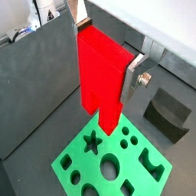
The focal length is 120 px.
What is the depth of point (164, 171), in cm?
30.8
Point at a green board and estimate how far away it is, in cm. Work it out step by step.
Pixel: (76, 165)
Edges: (59, 154), (161, 154)
Size in pixels = 161 - 59 = 102 px
True size ≈ 28.2 cm
Depth = focal length × true size / size in pixels = 120 × 28.2 / 102 = 33.2 cm
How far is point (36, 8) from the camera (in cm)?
46.9
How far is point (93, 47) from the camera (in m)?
0.129
